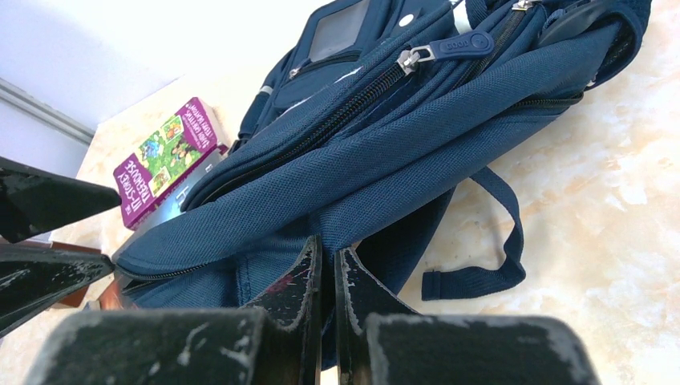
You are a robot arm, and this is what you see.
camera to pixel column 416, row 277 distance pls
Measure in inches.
Its depth is about 11.3in.
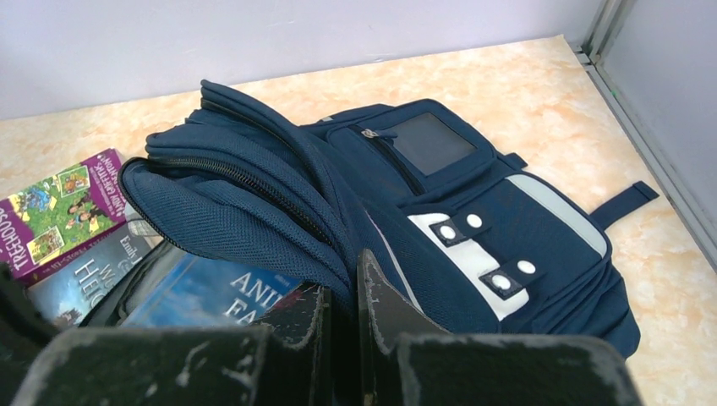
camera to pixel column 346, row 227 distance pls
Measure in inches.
Its depth is about 5.4in.
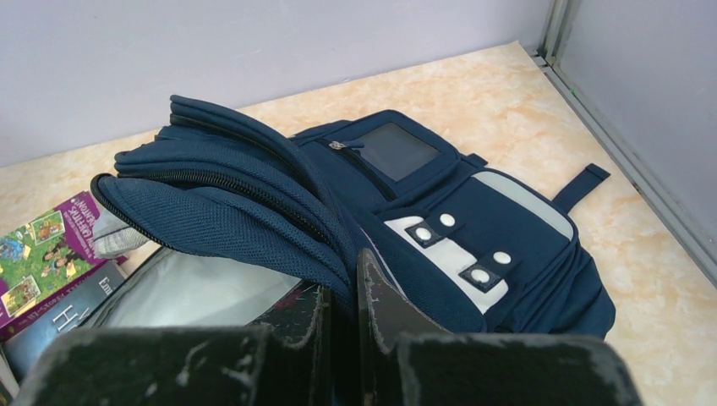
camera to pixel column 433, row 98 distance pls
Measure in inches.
Its depth is about 21.8in.
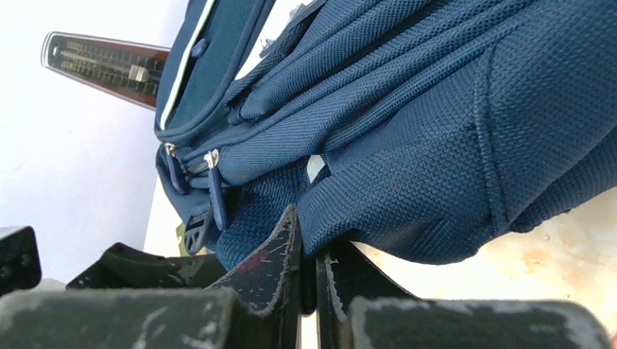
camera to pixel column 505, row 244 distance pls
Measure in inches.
Its depth is about 9.2in.
